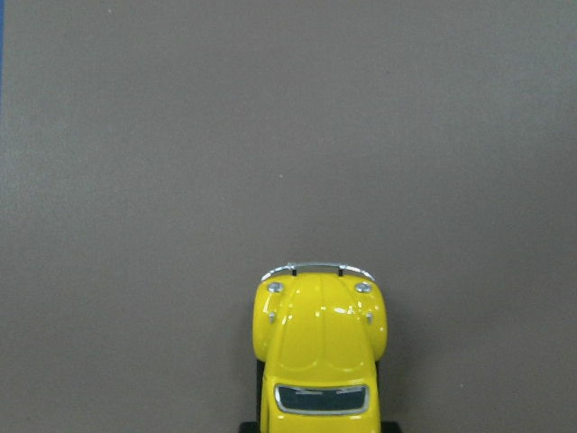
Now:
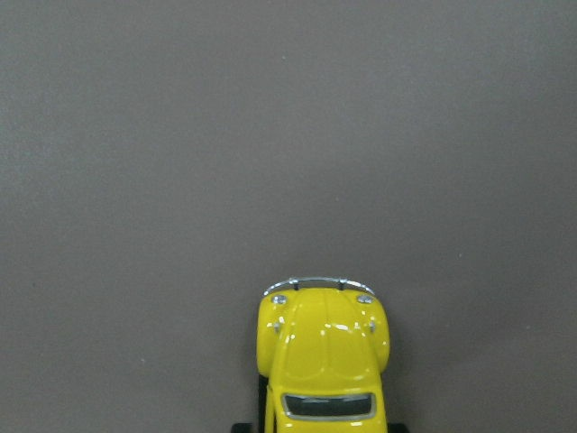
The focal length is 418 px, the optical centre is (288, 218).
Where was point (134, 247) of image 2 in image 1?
[130, 373]
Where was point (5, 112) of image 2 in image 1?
[4, 231]
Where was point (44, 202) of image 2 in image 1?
[41, 326]
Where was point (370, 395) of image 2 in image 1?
moved
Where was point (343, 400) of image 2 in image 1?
moved
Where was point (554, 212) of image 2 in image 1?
[560, 328]
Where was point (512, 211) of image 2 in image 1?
[515, 328]
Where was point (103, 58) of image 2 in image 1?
[100, 173]
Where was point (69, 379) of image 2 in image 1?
out of view
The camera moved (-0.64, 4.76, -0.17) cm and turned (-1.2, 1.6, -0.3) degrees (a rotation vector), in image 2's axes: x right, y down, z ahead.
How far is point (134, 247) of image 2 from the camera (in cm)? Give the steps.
Same point in image 1: (130, 373)
Lens distortion: small
Corrected for the turn = (130, 373) rotated by (1.2, -1.6, 0.3) degrees = (117, 364)
Disparity in y = 364 - 247 = 117 px
Pixels from centre = 364 - 218 = 146 px
Depth = (focal length * move down - pixels from centre * move ahead) / disparity = (418 * 4.76 - 146 * (-0.17)) / 117 = (1989.68 - (-24.82)) / 117 = 2014.5 / 117 = 17.2 cm
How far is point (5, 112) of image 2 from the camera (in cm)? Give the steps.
Same point in image 1: (4, 231)
Lens distortion: small
Corrected for the turn = (4, 231) rotated by (1.2, -1.6, 0.3) degrees = (-13, 221)
Disparity in y = 221 - 112 = 109 px
Pixels from centre = 221 - 218 = 3 px
Depth = (focal length * move down - pixels from centre * move ahead) / disparity = (418 * 4.76 - 3 * (-0.17)) / 109 = (1989.68 - (-0.51)) / 109 = 1990.19 / 109 = 18.3 cm
